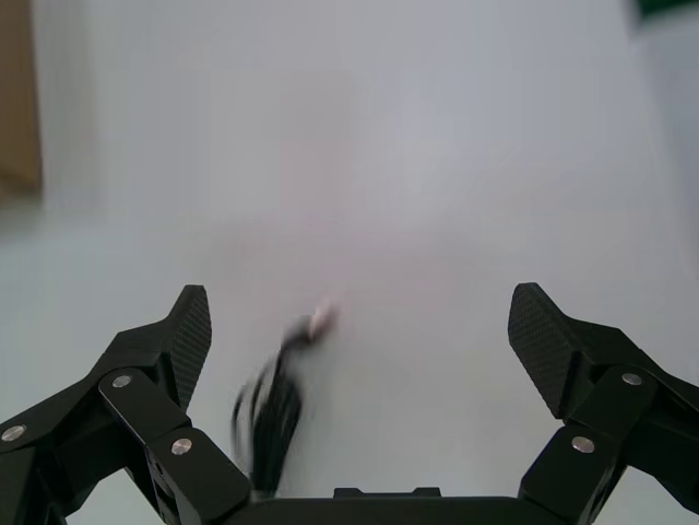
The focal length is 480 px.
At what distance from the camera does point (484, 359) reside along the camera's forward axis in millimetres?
249

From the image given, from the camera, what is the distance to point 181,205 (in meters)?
0.29

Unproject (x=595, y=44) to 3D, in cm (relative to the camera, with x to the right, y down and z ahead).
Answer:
(13.8, -12.3, 27.4)

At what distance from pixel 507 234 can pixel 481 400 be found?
0.09 meters

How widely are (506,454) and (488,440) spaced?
0.01 m

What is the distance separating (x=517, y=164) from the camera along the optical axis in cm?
26.7

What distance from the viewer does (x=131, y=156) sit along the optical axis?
0.991 ft

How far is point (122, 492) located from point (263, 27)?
29.7cm

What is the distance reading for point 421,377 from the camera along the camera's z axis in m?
0.25

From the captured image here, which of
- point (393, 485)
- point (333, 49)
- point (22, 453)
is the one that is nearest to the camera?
point (22, 453)

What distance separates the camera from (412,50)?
29.0 centimetres

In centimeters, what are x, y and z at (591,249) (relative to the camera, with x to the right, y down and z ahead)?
(12.5, -0.7, 25.3)

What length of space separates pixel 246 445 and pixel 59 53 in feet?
0.99

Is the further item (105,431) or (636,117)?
(636,117)

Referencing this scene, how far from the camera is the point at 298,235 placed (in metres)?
0.28

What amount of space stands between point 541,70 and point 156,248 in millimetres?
249

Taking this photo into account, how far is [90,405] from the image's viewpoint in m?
0.10

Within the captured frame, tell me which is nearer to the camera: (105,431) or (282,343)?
(105,431)

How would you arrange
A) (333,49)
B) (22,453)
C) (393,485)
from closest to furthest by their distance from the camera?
(22,453) < (393,485) < (333,49)

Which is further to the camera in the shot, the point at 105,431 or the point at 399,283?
the point at 399,283

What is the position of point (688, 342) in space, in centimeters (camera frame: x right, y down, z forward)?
(16.5, 3.9, 23.8)

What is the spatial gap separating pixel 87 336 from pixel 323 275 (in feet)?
0.50

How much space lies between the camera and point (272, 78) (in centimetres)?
30.0
